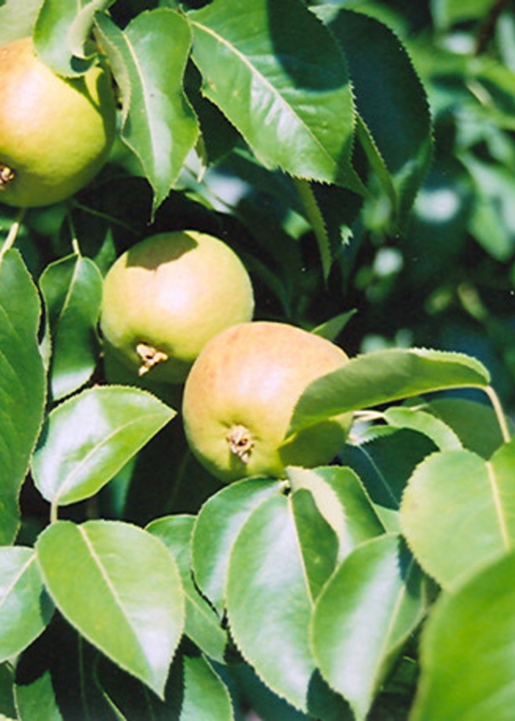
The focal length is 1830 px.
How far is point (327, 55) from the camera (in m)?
0.634
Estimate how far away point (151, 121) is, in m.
0.607
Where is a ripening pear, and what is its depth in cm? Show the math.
Pixel: (259, 402)
Edges: (213, 475), (303, 331)
Span in pixels = √((303 − 213)² + (475 − 331)²) = 170 px
Physical span ≈ 5.7 cm
Distance from the camera = focal length × physical span ÷ span in pixels = 1830 × 5.7 ÷ 170 = 61.4 cm
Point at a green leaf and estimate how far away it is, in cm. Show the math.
Pixel: (272, 601)
Edges: (262, 504), (291, 704)
Span in pixels = √((291 − 262)² + (704 − 504)²) = 202 px
Physical span ≈ 6.3 cm
Distance from the camera = focal length × physical span ÷ span in pixels = 1830 × 6.3 ÷ 202 = 57.1 cm
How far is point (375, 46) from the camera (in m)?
0.676
